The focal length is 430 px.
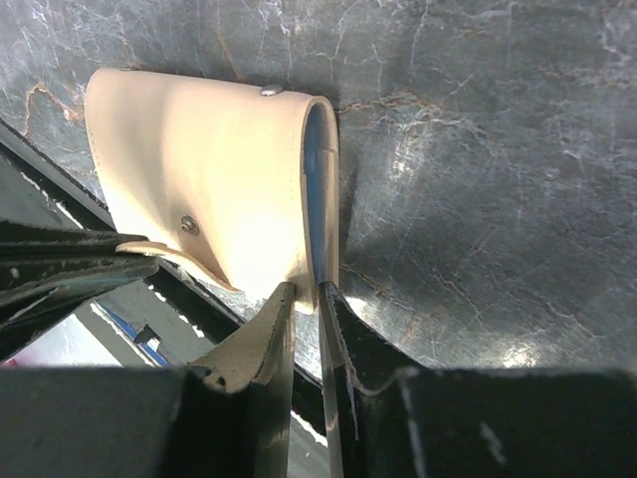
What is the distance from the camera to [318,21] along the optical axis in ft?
0.379

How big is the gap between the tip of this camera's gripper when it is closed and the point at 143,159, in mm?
80

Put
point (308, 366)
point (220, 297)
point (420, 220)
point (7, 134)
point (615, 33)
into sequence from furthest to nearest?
point (7, 134), point (220, 297), point (308, 366), point (420, 220), point (615, 33)

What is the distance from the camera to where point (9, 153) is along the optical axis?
0.313 m

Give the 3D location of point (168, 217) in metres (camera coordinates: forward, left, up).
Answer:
(0.169, 0.059, 0.008)

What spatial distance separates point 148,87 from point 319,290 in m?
0.094

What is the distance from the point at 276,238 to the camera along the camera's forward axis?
139mm

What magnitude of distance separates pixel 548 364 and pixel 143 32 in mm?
176

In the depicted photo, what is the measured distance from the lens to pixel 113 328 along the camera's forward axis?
0.303 meters

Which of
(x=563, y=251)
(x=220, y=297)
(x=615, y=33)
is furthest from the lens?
(x=220, y=297)

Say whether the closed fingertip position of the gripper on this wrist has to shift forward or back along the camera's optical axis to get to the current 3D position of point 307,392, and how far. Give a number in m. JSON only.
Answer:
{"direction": "forward", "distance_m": 0.059}

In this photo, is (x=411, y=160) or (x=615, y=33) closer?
(x=615, y=33)

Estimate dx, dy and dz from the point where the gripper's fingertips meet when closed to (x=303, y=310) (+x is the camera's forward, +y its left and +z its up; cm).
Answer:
(0.1, 0.2, -0.7)

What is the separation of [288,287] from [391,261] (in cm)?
3.3

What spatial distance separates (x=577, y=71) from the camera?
0.085 metres

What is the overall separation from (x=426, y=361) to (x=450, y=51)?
0.308 ft

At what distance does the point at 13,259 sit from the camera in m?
0.120

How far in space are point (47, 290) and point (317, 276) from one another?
84mm

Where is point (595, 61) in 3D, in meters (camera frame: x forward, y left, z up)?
(0.083, -0.053, 0.034)

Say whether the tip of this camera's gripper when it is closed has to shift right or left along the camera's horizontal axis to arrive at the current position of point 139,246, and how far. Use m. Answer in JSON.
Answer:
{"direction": "left", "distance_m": 0.061}

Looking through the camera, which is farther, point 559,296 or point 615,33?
point 559,296

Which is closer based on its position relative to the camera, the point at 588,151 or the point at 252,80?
the point at 588,151

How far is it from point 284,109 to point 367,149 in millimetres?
26

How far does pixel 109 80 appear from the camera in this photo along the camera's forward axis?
0.161 meters

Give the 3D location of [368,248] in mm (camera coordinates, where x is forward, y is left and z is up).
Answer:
(137, -16, -3)

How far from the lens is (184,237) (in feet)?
0.553

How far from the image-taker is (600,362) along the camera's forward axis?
0.348 feet
